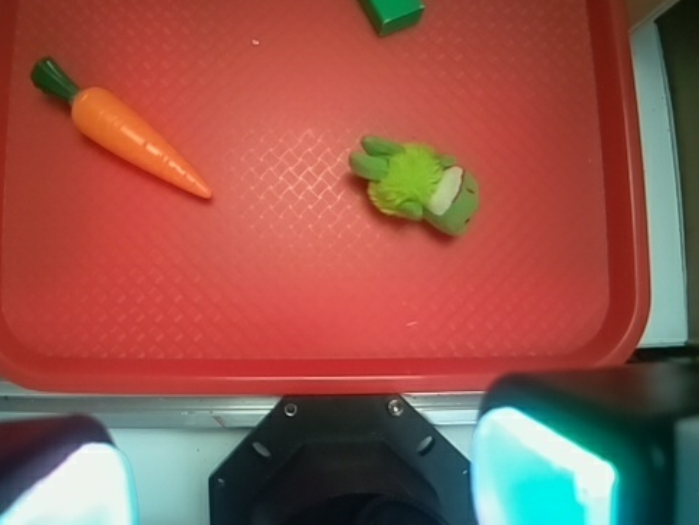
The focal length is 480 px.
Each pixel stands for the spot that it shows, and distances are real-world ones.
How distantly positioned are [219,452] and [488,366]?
0.540 feet

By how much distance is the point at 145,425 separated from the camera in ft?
0.862

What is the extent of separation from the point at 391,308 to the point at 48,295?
0.661 feet

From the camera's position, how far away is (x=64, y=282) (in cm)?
26.0

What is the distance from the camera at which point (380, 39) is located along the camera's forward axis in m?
0.294

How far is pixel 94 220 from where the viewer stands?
265 millimetres

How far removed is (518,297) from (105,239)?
24.7cm

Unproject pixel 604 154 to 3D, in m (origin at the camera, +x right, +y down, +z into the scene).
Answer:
(0.160, -0.068, 0.304)

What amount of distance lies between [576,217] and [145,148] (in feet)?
0.849

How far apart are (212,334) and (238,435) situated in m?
0.061

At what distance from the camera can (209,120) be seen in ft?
0.912

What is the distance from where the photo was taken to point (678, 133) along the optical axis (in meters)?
0.314

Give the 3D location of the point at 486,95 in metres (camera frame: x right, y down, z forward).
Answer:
(0.085, -0.103, 0.299)

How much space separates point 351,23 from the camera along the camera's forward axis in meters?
0.293

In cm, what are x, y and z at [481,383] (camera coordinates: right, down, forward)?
(7.5, 6.9, 27.5)

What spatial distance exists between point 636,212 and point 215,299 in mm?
257

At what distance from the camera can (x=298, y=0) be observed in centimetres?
29.0

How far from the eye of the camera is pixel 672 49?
31.5cm
